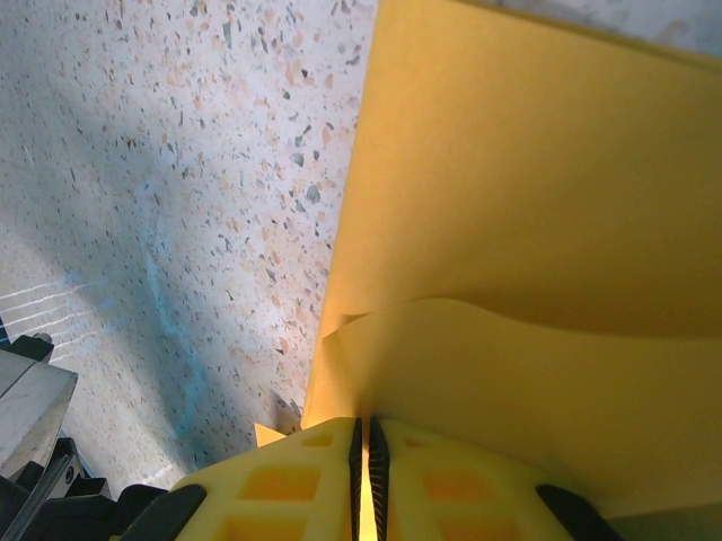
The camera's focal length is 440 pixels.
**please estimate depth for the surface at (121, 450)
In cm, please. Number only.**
28

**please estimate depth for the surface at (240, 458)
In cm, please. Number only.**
7

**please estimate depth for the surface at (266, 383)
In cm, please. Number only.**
12

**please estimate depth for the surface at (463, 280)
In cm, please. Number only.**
7

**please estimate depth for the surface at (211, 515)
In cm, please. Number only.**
6

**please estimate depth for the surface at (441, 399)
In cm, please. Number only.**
8

